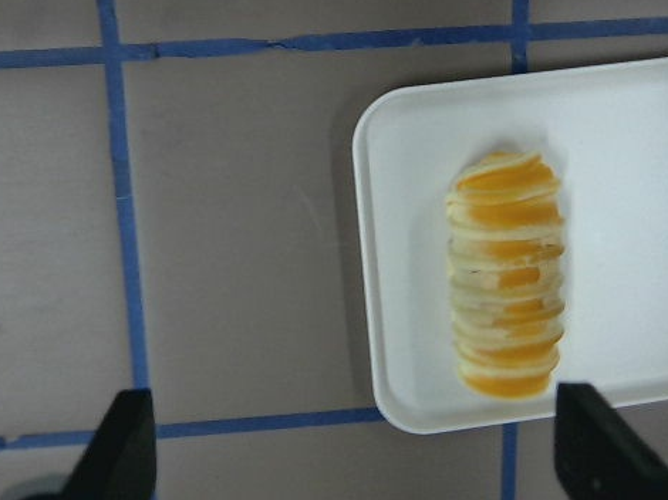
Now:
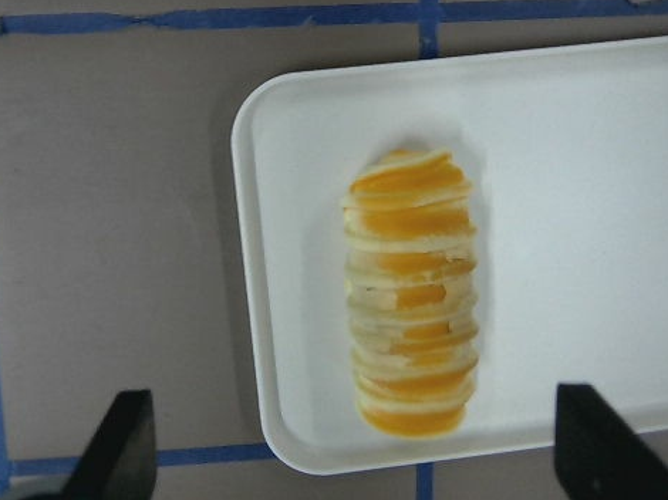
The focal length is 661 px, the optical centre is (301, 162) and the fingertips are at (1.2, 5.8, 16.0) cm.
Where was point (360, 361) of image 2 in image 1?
[462, 334]
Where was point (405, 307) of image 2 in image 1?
[506, 287]
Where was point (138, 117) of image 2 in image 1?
[270, 127]
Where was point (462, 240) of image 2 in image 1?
[554, 229]
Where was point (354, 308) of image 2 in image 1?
[458, 288]
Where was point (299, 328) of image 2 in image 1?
[404, 306]
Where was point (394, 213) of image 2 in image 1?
[497, 207]
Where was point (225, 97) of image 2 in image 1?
[344, 109]
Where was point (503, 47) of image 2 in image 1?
[584, 62]
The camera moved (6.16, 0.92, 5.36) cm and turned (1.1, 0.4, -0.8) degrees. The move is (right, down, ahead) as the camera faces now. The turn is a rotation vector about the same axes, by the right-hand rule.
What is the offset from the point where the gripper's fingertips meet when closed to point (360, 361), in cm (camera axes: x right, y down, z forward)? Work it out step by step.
Match in image 1: (462, 334)
Lens distortion: small
With the camera's turn undone = (462, 334) rotated by (-1.1, -0.4, 0.8) degrees = (455, 350)
Shift in x = 455 - 360 = 95 px
Pixels from centre = 455 - 301 = 154 px
Depth = (focal length × move right - pixels from centre × move ahead) / shift = (661 × 6.16 - 154 × 5.36) / 95 = (4071.76 - 825.44) / 95 = 3246.32 / 95 = 34.2 cm
Right of the camera = (x - centre x) × depth / focal length = (360 - 301) × 34.2 / 661 = 3.1 cm
Down from the camera = (y - centre y) × depth / focal length = (361 - 162) × 34.2 / 661 = 10.3 cm
Offset = (right, down, depth) - fingertips = (3.1, 10.3, 34.2) - (1.2, 5.8, 16.0) = (1.9, 4.5, 18.2) cm
Would the fingertips close on that exact spot? no
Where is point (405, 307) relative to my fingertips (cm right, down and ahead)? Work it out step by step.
Match in image 1: (506, 287)
Lens distortion: small
With the camera's turn undone = (506, 287) rotated by (-1.1, -0.4, 0.8) degrees = (500, 303)
Shift in x = 500 - 405 = 95 px
Pixels from centre = 500 - 301 = 199 px
Depth = (focal length × move right - pixels from centre × move ahead) / shift = (661 × 6.16 - 199 × 5.36) / 95 = (4071.76 - 1066.64) / 95 = 3005.12 / 95 = 31.6 cm
Right of the camera = (x - centre x) × depth / focal length = (405 - 301) × 31.6 / 661 = 5.0 cm
Down from the camera = (y - centre y) × depth / focal length = (307 - 162) × 31.6 / 661 = 6.9 cm
Offset = (right, down, depth) - fingertips = (5.0, 6.9, 31.6) - (1.2, 5.8, 16.0) = (3.8, 1.1, 15.6) cm
Would the fingertips close on that exact spot? no
